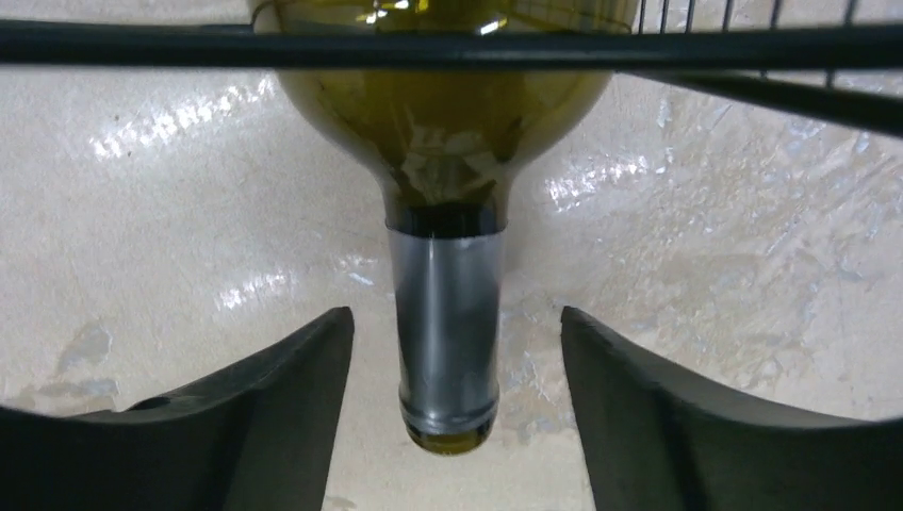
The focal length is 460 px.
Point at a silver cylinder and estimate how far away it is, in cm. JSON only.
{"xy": [446, 270], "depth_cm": 10.3}
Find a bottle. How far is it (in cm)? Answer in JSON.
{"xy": [443, 130], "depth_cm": 8.4}
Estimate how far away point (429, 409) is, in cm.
12.3
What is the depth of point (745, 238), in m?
0.174
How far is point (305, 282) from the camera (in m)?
0.175
